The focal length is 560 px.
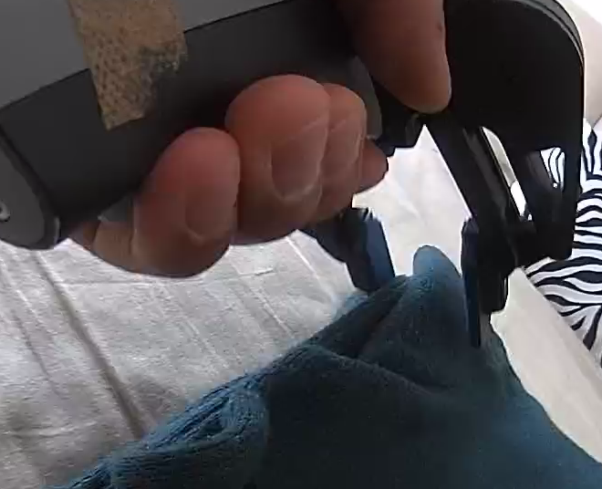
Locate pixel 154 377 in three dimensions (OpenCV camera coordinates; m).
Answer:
(-0.047, 0.042, 0.174)

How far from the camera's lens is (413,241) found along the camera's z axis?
448 millimetres

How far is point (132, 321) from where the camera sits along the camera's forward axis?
0.612ft

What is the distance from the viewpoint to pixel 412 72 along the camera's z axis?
0.324 ft

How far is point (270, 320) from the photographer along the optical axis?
0.240 metres

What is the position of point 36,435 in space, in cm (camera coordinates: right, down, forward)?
(-7.0, 5.0, 13.3)

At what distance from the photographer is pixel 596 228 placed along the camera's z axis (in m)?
0.682

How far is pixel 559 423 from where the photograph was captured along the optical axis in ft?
1.254

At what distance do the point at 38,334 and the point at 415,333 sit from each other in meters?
0.122

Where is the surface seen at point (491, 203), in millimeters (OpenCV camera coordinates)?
(50, -12, 142)

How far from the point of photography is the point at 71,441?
139mm

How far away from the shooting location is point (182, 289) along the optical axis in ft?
0.710

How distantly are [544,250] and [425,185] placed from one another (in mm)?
478

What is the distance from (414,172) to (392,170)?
2.53 inches

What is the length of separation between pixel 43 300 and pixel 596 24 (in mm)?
1940

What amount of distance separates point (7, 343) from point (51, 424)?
2.9 centimetres

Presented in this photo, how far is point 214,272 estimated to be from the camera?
239mm

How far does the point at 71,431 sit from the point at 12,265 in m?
0.064
